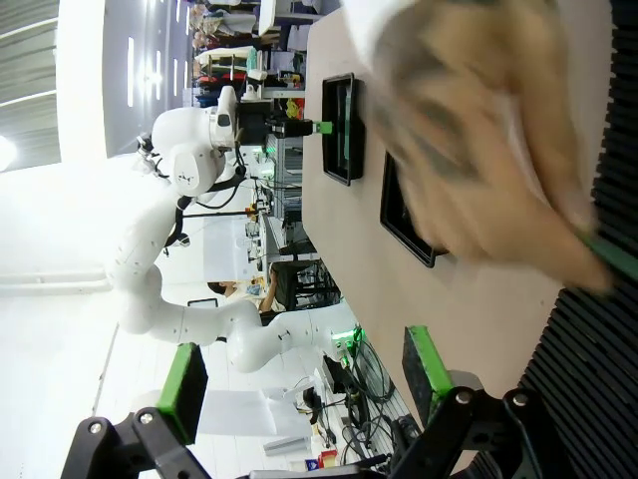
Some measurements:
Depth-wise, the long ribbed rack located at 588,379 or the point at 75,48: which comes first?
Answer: long ribbed rack located at 588,379
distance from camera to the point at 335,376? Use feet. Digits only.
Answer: 3.8
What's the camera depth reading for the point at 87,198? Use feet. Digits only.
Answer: 12.1
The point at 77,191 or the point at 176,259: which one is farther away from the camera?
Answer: point at 77,191
